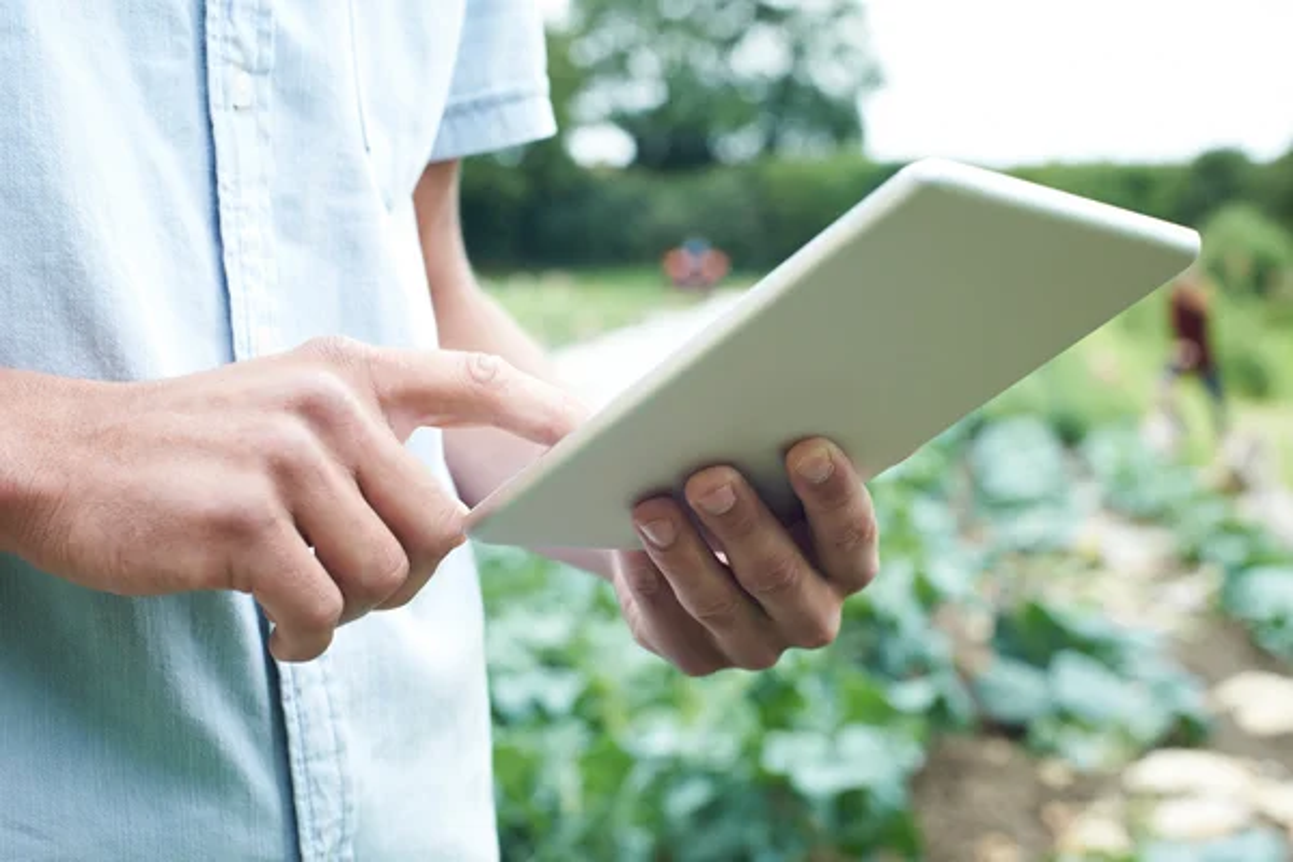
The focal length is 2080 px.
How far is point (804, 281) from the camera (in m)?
0.54
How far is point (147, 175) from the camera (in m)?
0.60
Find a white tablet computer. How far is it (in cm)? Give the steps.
Pixel: (856, 348)
Endpoints: (468, 529), (1192, 231)
Size in the image = √((1192 − 468)² + (529 − 231)²) = 783 px
Real size ≈ 21.5 cm
Depth = focal length × real size ÷ size in the image = 2080 × 21.5 ÷ 783 = 57.1 cm
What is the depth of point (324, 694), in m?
0.62
